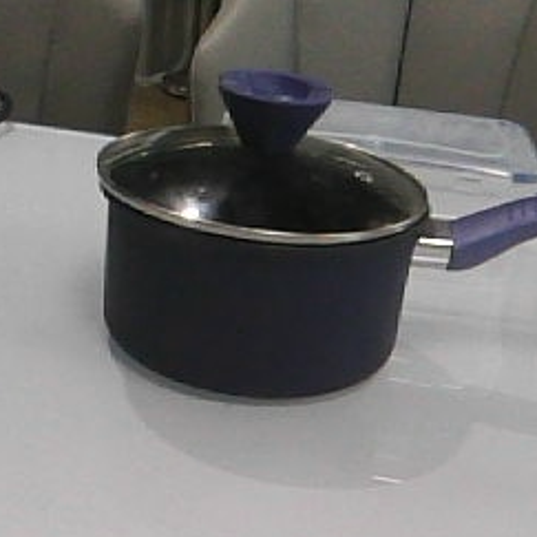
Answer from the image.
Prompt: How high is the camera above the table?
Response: 26.5 cm

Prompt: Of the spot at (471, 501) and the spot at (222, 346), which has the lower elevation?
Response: the spot at (471, 501)

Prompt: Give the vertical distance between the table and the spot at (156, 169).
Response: 9.6 cm

